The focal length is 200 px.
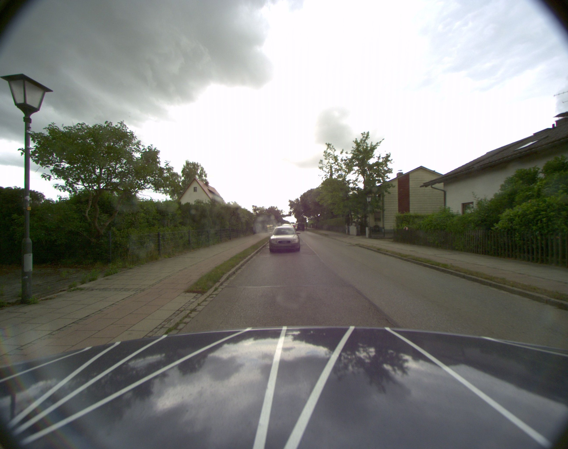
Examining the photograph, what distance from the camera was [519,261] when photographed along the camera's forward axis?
685 cm

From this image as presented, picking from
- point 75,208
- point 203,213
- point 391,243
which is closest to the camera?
point 75,208

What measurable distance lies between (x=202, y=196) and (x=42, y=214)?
30.0 meters

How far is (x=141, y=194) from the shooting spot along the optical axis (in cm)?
605

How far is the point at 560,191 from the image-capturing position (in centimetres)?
633

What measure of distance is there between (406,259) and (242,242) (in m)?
12.7

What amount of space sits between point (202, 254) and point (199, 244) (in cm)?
165

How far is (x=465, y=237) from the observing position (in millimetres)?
8934

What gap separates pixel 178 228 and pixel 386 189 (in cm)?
2288

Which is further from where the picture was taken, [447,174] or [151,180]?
[447,174]

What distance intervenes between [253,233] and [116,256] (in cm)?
2236

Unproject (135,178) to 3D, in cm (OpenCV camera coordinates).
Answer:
(-410, -132, 547)

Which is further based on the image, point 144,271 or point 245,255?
point 245,255

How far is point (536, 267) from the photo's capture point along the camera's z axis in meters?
6.33

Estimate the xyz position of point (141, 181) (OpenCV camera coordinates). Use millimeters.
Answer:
(-4130, -1294, 5713)

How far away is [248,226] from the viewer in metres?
25.9

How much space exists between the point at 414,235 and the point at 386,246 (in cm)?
178

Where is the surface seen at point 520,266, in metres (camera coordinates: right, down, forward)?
(7.67, 1.31, 6.50)

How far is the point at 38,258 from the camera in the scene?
6686mm

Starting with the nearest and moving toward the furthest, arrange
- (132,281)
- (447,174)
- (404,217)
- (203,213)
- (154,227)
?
1. (132,281)
2. (154,227)
3. (203,213)
4. (447,174)
5. (404,217)

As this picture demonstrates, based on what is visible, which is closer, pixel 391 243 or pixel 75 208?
pixel 75 208

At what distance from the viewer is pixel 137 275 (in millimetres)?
6240

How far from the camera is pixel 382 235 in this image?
2264 centimetres
